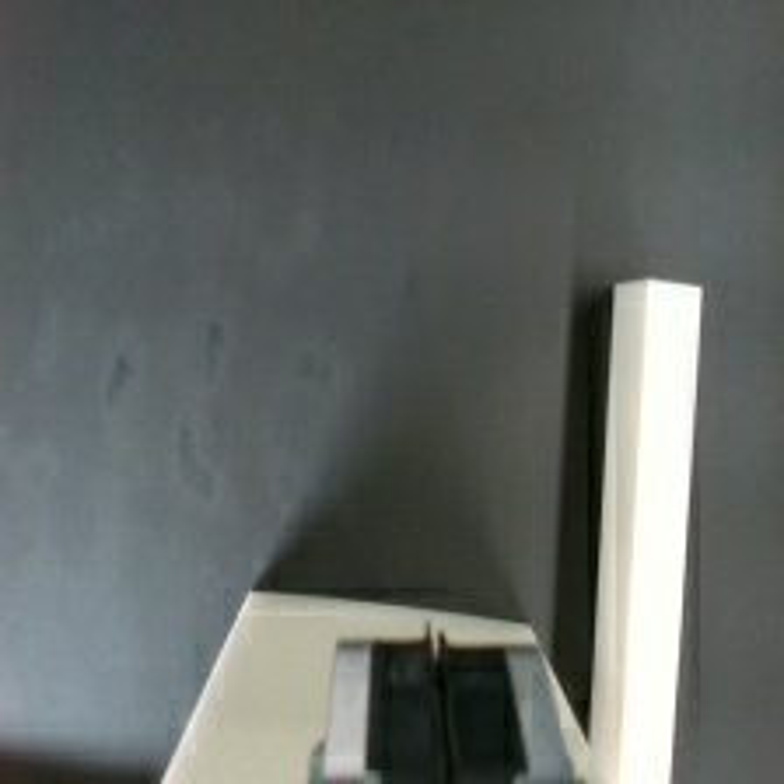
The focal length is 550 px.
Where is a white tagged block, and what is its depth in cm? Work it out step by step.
Location: (652, 397)
Opposite edges: (604, 530), (684, 535)
Size in the image = √((684 − 604)² + (535 − 530)²) = 80 px
Actual size ≈ 3.0 cm
Depth = focal length × actual size ÷ size in the image = 550 × 3.0 ÷ 80 = 20.6 cm
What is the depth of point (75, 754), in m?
0.23
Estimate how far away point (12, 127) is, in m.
0.22
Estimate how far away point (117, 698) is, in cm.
23.0
